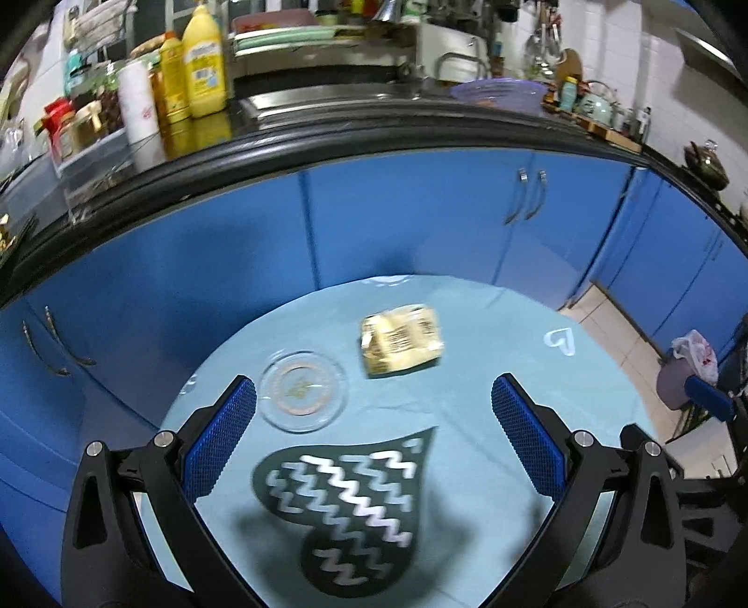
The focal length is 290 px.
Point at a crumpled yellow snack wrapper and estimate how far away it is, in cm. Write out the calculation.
Location: (401, 338)
Endpoints: (361, 350), (439, 331)
Span in pixels = √((439 - 361)² + (350 - 331)²) = 80 px
Actual span ≈ 7.4 cm
Depth = focal length × actual span / span in pixels = 290 × 7.4 / 80 = 26.8 cm
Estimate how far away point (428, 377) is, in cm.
26.5
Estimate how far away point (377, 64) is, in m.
0.61
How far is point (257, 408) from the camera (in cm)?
23.7
